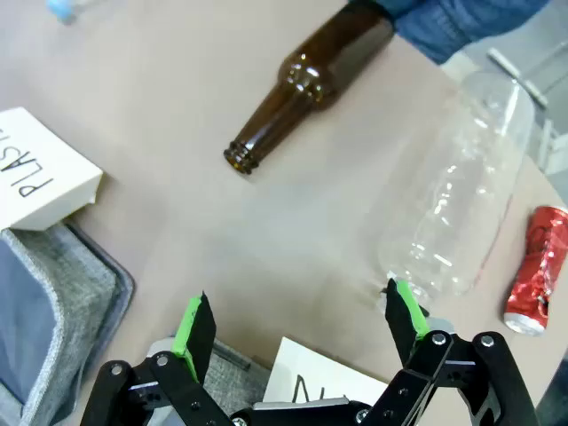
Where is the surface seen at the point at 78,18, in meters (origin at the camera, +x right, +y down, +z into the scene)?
(-0.260, -0.267, 0.301)

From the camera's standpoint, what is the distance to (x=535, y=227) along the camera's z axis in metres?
0.242

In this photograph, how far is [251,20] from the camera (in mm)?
286

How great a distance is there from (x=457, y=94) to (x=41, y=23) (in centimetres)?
54.4

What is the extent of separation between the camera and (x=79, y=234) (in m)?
0.256

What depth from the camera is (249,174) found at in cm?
25.8

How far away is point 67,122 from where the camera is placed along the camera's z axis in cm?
27.4

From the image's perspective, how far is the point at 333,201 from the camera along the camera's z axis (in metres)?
0.256

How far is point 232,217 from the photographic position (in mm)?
256

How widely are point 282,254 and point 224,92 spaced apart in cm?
15.2

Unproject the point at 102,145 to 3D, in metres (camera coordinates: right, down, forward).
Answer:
(-0.165, -0.072, 0.269)

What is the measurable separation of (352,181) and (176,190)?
0.146 meters

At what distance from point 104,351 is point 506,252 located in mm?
373

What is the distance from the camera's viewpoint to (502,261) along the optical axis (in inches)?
9.63

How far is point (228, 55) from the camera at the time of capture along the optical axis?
28.0 centimetres

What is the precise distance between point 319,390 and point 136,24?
41.0 cm

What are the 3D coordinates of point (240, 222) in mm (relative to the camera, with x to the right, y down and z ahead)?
(-30, 0, 255)

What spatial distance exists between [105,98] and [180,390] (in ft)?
0.980
